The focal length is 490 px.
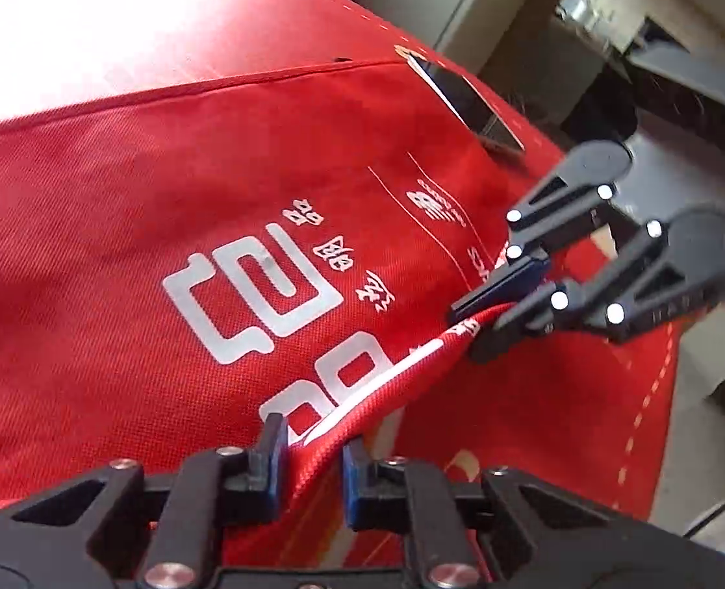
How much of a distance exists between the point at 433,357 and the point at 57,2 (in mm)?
428

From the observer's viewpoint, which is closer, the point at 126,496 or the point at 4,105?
the point at 126,496

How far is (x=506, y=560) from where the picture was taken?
75 millimetres

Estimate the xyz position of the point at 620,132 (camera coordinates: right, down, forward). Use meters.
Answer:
(1.685, -1.052, 2.731)

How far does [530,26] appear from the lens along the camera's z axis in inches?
75.18

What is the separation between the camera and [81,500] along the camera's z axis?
0.241 ft

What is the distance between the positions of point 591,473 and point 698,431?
1.994m

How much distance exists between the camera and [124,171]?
18.7 centimetres

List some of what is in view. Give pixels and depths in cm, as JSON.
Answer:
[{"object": "dark phone", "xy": [467, 104], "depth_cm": 47.5}, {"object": "red non-woven shopping bag", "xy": [103, 208], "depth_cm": 17.4}]

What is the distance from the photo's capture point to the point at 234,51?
1.170ft

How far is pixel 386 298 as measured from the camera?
0.223m

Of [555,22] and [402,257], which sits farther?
[555,22]

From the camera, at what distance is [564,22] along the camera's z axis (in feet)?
8.489

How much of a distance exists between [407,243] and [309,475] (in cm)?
15.1

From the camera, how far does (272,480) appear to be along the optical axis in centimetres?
10.3

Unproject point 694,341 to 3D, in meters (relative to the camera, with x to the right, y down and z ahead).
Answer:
(1.508, 0.186, 1.830)

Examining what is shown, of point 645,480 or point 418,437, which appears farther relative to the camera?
point 645,480

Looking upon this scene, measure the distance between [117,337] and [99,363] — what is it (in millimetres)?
12
